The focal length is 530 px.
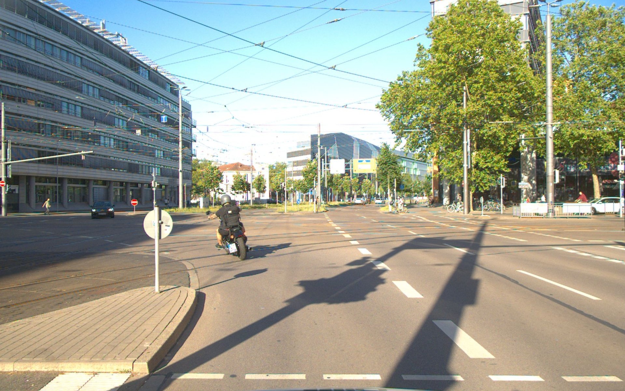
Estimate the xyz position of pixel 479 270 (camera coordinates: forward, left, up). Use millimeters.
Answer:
(11033, -3402, -1572)

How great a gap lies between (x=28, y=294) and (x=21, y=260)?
6107 millimetres

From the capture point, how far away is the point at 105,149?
7832 centimetres

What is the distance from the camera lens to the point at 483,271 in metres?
10.8

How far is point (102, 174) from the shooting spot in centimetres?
7750

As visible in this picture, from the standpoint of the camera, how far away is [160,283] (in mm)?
9203

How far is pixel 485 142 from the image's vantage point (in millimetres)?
53751

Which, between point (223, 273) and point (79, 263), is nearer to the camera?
point (223, 273)

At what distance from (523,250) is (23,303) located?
12501 mm

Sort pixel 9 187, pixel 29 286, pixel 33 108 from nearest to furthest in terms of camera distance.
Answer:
pixel 29 286
pixel 9 187
pixel 33 108

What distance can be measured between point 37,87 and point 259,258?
6212 cm

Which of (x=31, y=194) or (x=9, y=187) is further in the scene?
(x=31, y=194)

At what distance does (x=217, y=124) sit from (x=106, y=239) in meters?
11.0

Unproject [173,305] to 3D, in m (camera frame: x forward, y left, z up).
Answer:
(6.94, 1.90, -1.42)

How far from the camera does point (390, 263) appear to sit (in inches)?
473

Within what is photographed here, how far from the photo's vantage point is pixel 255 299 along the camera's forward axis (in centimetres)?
793

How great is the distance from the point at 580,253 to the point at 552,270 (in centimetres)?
410

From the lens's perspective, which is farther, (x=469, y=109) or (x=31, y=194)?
(x=31, y=194)

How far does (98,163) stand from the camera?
76.5 m

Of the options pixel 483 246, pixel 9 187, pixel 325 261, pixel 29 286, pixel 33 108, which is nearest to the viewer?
pixel 29 286

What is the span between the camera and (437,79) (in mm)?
49625

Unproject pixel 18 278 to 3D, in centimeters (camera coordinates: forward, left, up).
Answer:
(1017, 578, -158)

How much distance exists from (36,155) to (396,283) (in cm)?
6496
